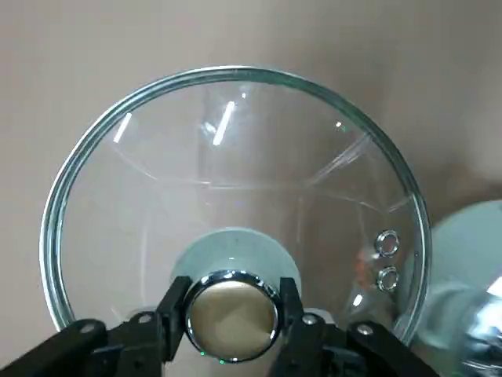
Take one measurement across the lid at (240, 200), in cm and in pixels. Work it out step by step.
Actual span ≈ 24.5 cm
Edge pixels: (50, 193), (424, 208)
Span in the image = sqrt((424 - 50)^2 + (208 - 193)^2) = 374 px
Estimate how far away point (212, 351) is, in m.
0.130
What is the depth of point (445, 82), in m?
0.366
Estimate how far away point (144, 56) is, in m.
0.363
